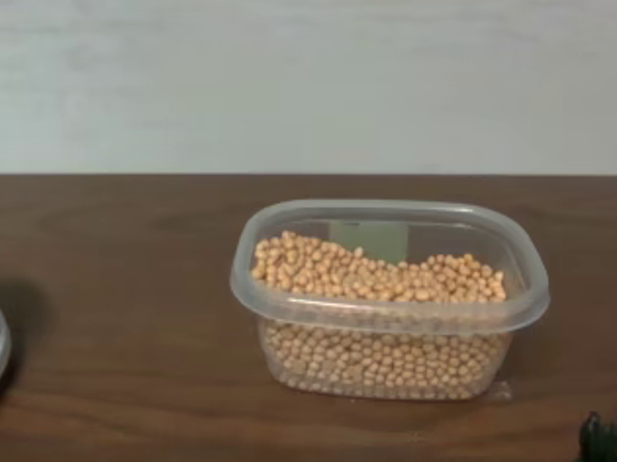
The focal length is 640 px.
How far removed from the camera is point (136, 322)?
1.338ft

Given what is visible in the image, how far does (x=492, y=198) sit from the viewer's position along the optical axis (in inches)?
22.99

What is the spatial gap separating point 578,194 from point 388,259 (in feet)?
0.90

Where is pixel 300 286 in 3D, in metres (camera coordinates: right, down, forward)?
(-0.005, 0.030, 0.338)

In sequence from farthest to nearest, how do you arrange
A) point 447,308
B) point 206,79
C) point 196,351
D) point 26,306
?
point 206,79 → point 26,306 → point 196,351 → point 447,308

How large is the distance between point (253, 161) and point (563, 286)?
0.996 feet

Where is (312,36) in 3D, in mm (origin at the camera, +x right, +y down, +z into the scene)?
(1, -170, 573)

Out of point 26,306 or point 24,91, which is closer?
point 26,306

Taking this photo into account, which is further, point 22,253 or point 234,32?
point 234,32

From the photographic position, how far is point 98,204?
56.2 cm

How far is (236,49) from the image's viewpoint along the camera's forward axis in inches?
22.71

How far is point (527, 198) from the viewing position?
58.5cm

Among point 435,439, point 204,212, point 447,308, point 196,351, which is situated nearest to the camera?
point 447,308

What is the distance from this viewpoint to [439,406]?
346 mm

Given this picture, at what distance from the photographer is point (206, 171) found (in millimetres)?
627

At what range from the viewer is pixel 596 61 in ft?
1.94

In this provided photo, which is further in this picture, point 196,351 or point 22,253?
point 22,253

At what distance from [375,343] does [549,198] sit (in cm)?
32.9

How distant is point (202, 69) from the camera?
0.58 meters

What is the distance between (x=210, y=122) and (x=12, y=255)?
8.79 inches

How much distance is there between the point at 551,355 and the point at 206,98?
372mm

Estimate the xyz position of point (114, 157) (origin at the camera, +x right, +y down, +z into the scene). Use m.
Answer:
(-0.193, -0.073, 0.618)

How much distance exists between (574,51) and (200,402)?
17.82 inches
